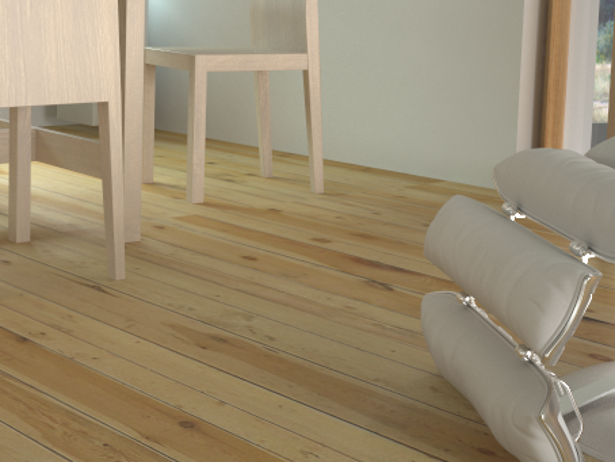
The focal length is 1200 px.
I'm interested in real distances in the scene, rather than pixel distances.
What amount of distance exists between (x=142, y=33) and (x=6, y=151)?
23.6 inches

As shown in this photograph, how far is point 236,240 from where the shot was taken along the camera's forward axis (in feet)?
10.0

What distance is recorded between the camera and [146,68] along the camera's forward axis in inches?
148

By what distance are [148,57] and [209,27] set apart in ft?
4.07

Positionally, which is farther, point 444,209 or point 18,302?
point 18,302

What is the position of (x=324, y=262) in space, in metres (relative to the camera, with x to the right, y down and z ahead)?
(0.04, 0.07, 2.87)

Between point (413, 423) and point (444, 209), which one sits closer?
point (413, 423)

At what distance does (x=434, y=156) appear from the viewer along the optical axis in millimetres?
4169

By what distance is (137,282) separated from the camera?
2591 millimetres

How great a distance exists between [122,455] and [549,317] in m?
0.60

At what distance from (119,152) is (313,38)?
4.09ft

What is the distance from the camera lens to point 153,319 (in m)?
2.32

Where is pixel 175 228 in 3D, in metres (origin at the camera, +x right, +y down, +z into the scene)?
(-0.35, -0.01, 3.17)

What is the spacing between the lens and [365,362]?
6.99 ft

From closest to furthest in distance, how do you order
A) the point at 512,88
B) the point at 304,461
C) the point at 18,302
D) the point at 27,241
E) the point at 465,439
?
the point at 304,461 < the point at 465,439 < the point at 18,302 < the point at 27,241 < the point at 512,88

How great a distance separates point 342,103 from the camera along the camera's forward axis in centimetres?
444

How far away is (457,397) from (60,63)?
1067 millimetres

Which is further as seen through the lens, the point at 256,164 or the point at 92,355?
the point at 256,164

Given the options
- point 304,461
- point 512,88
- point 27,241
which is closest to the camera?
point 304,461

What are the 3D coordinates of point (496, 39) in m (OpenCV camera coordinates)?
(0.61, -0.62, 3.93)

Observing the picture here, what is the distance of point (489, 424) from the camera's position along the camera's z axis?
1705 mm

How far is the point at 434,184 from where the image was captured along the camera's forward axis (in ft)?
13.3

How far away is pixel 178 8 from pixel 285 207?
1.83 meters
